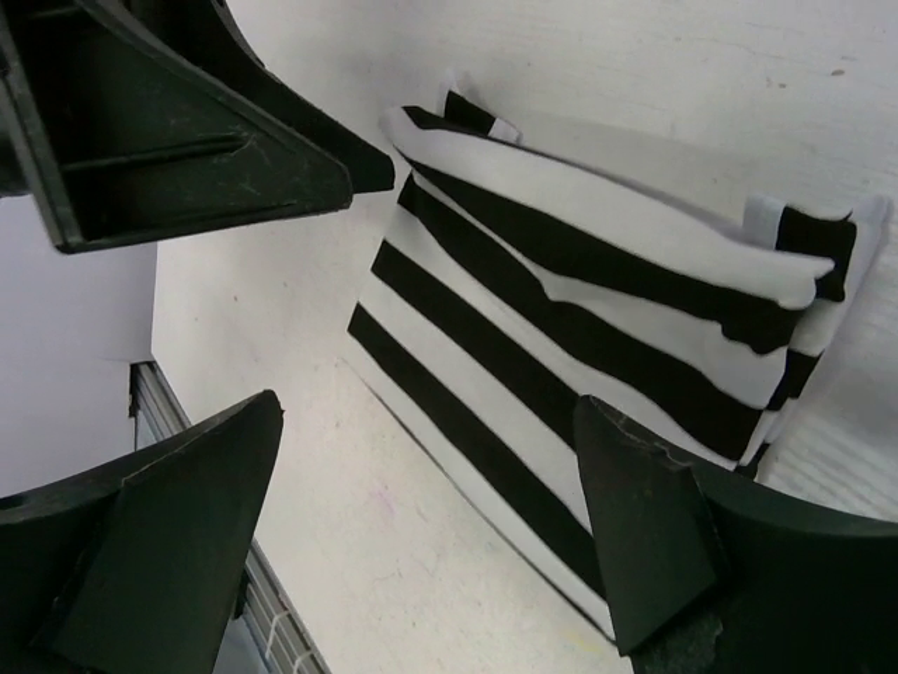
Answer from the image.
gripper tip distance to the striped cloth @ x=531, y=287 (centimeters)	11.3
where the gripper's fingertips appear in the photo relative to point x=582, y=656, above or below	above
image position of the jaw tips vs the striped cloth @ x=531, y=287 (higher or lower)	lower
